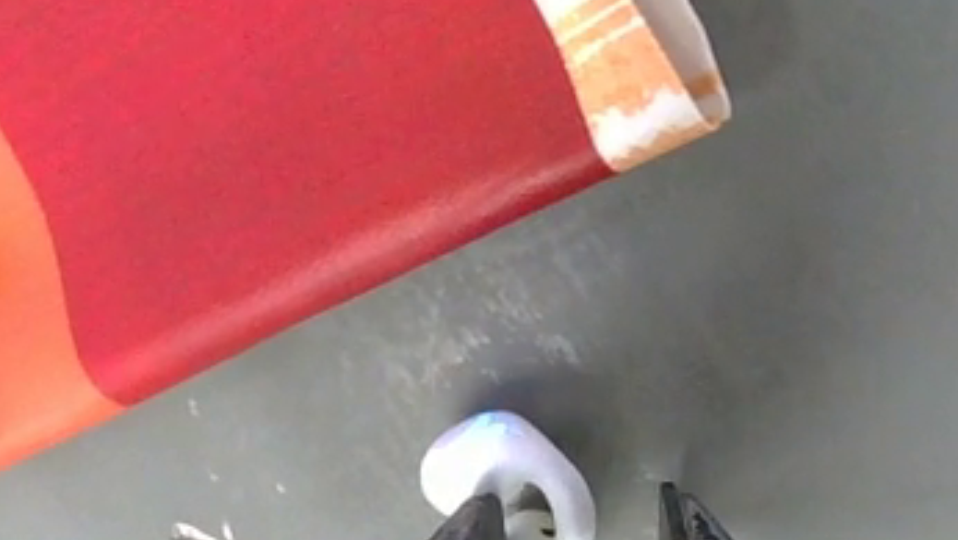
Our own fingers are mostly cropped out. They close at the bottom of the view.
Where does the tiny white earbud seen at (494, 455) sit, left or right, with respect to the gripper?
left
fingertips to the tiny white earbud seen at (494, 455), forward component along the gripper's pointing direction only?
0.007 metres
